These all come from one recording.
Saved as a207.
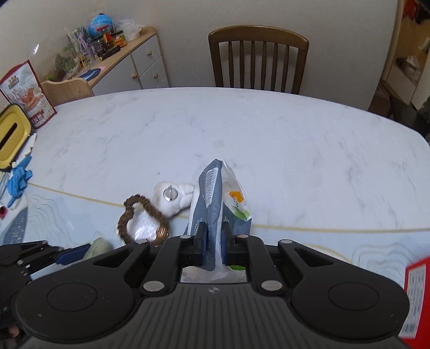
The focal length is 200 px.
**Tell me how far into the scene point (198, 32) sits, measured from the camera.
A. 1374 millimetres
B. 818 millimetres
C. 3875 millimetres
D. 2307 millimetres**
B

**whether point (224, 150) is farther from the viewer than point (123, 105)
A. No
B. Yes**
A

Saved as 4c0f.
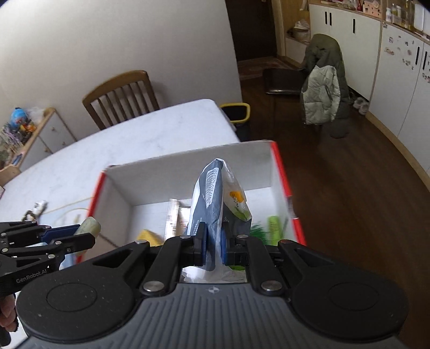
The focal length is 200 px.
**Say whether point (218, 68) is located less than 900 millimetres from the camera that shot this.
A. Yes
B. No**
B

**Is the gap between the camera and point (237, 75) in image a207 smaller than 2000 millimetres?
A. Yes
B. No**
A

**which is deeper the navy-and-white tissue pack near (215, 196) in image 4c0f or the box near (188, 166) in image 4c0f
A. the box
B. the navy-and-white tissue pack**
A

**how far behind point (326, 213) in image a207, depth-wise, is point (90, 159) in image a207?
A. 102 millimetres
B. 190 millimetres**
A

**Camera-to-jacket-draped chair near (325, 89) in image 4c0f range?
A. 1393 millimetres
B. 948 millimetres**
B

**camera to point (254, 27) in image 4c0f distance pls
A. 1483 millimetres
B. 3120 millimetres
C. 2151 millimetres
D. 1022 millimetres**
C

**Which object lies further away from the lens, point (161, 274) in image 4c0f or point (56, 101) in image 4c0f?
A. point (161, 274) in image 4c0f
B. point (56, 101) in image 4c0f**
B

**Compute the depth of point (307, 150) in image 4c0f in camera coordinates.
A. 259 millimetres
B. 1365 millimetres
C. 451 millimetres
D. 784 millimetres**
B

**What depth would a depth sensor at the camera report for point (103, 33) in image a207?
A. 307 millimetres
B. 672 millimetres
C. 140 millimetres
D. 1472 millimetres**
B

